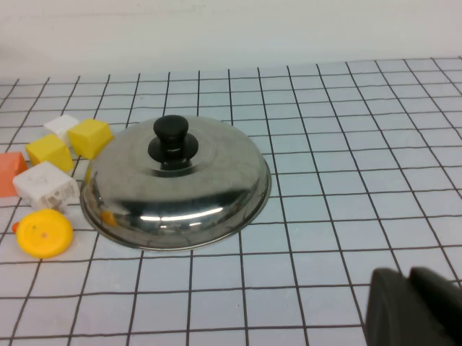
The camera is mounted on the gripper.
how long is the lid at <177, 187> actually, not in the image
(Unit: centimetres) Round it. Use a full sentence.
Taking its longest dimension, the lid at <177, 187> measures about 21 centimeters.
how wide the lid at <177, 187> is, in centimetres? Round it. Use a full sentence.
Edge to edge, the lid at <177, 187> spans 14 centimeters.
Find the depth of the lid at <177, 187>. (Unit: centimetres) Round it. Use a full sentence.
The distance from the camera to the lid at <177, 187> is 44 centimeters.
